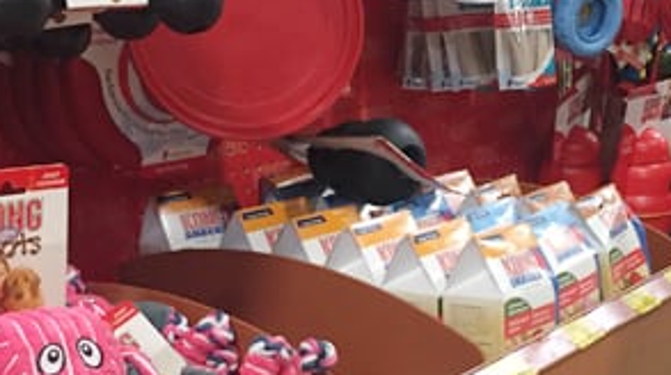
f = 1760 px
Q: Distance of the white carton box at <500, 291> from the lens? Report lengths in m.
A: 1.68 m.
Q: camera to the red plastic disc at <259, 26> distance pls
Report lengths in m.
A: 1.65 m.
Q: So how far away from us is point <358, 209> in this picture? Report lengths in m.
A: 1.77 m.
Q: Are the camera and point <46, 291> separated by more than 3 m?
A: No.
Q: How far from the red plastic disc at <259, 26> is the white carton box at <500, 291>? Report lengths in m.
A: 0.34 m.
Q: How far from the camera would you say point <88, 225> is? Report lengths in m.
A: 1.71 m.
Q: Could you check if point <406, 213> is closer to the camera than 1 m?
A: No.
